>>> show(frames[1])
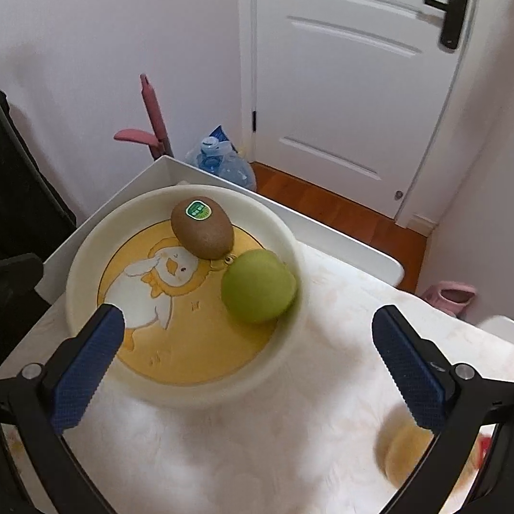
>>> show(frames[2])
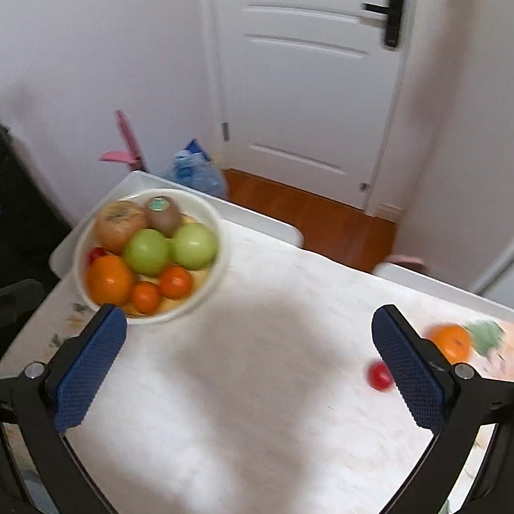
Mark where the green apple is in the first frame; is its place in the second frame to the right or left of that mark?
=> left
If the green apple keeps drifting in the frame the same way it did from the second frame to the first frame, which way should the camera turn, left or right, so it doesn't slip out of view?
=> right
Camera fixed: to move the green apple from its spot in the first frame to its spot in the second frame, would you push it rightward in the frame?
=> no
